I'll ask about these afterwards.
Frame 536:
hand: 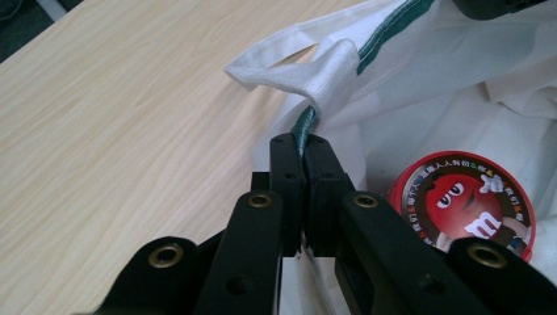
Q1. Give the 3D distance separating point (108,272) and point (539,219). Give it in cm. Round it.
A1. That's roughly 32 cm.

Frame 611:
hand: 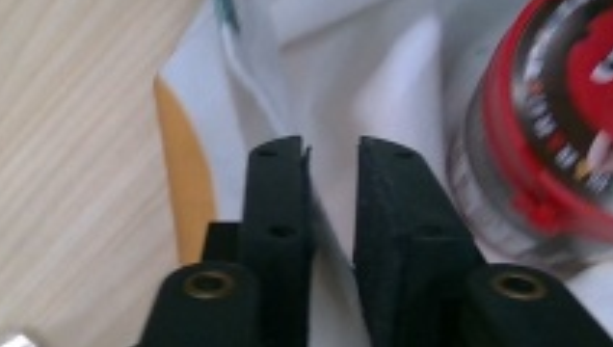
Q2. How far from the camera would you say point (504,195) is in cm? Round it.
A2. The depth is 15 cm.

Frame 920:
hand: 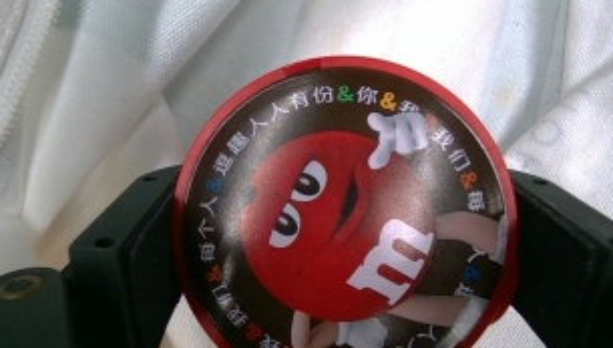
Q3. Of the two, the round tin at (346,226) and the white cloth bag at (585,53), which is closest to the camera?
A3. The round tin.

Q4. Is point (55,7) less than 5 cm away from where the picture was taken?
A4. Nope.

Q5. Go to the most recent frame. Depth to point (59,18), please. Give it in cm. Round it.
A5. The camera is 11 cm from point (59,18).

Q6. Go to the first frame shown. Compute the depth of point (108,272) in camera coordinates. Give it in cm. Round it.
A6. The camera is 23 cm from point (108,272).

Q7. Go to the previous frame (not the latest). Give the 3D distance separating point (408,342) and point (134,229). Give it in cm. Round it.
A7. 16 cm or so.

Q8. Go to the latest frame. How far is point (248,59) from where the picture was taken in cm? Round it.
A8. 16 cm or so.

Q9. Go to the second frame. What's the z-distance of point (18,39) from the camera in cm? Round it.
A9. It's roughly 24 cm from the lens.

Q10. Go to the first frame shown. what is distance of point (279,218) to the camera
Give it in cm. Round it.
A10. It's 7 cm away.

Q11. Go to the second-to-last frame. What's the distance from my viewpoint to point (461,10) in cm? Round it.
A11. The camera is 22 cm from point (461,10).

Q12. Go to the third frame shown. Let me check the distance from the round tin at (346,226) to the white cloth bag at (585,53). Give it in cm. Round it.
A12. Around 11 cm.

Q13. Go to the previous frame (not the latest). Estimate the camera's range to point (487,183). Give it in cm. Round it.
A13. Estimated at 16 cm.

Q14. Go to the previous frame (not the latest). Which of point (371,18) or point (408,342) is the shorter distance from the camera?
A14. It looks like point (408,342) is nearer.

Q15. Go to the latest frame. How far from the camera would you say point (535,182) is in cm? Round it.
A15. Around 8 cm.

